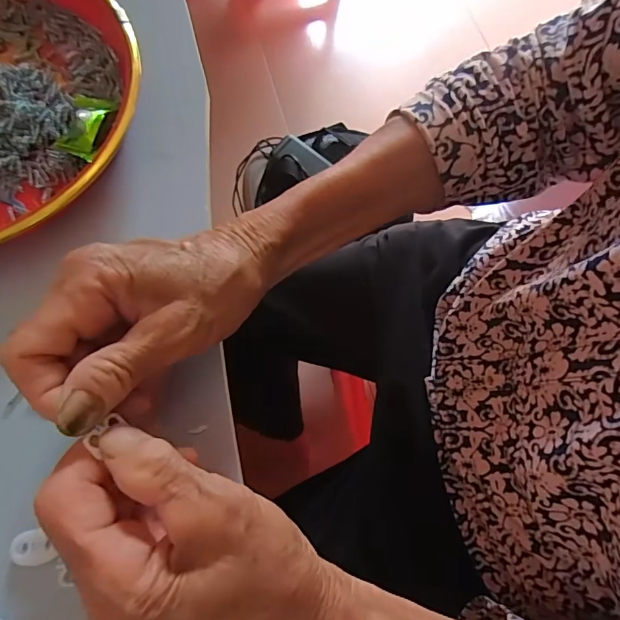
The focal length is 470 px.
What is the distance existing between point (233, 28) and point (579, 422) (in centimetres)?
151.5

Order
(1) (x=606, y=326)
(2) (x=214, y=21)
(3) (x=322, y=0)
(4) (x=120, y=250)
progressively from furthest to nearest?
(3) (x=322, y=0) → (2) (x=214, y=21) → (1) (x=606, y=326) → (4) (x=120, y=250)

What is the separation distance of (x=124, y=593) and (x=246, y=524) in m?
0.043

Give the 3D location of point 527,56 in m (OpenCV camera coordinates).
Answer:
(0.124, -0.145, 0.268)

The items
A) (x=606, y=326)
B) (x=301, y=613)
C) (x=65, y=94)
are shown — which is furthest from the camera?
(x=65, y=94)

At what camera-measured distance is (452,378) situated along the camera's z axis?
34.4cm

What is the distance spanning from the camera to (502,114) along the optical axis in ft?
0.880

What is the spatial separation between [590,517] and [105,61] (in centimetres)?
39.1

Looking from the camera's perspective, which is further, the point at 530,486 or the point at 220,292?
the point at 530,486

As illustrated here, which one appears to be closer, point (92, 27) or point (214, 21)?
point (92, 27)

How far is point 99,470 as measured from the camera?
0.178 metres

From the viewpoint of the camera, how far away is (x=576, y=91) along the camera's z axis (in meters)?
0.254

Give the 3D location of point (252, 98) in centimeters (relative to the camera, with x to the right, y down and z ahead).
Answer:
(-17.1, -63.2, 140.1)

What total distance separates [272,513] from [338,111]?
65.63 inches

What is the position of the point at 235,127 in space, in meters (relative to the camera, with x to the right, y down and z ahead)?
(-0.220, -0.540, 1.388)

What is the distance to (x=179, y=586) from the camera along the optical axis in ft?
0.516

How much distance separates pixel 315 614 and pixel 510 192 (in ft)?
0.847

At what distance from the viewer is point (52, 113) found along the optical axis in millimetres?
287

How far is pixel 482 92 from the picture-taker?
268 mm

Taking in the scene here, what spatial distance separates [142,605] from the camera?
0.153m

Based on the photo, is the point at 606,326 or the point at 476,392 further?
the point at 476,392

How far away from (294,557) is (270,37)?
1.591 meters

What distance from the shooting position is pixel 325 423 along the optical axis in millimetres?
1003
